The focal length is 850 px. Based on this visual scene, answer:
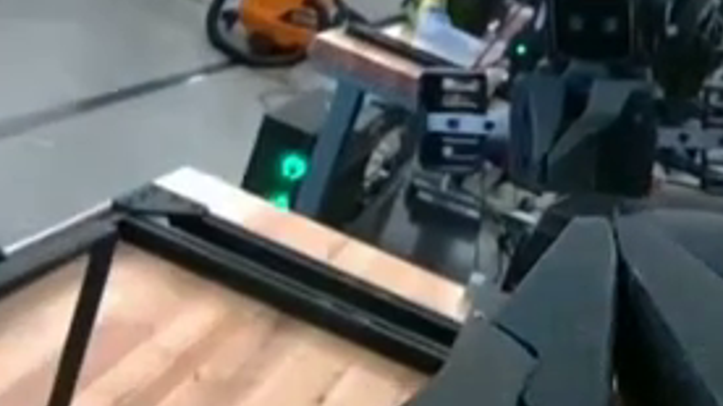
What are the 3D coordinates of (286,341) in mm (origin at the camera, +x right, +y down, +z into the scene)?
(-54, 108, 714)

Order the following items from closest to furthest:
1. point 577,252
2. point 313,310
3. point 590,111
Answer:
point 577,252 → point 590,111 → point 313,310

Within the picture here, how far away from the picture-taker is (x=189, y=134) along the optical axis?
3.28 meters

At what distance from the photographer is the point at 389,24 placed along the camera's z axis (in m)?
1.99

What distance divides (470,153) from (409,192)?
2277mm

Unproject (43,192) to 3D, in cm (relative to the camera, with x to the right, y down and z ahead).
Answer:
(-86.8, -4.1, 262.0)

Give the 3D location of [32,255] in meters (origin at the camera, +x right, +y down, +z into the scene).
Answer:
(-0.231, 0.035, 0.684)

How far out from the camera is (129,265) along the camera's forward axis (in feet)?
2.45

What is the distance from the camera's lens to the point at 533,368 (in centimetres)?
6.6

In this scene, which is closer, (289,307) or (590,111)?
(590,111)

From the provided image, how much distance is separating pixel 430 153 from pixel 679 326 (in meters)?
0.40

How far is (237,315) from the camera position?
28.55 inches

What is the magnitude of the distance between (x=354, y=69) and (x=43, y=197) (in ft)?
4.11

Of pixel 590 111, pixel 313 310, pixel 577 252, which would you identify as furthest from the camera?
pixel 313 310

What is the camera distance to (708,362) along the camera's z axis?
0.07 meters

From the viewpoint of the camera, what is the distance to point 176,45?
13.460 feet

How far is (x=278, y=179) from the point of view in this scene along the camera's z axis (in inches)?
88.46

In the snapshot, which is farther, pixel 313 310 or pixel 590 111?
pixel 313 310

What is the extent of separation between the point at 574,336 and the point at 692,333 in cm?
1.0

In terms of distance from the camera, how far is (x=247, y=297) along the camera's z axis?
0.76 m

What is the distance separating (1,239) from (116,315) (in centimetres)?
181.2

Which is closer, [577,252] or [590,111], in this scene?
[577,252]

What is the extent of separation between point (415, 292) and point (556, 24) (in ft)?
1.46
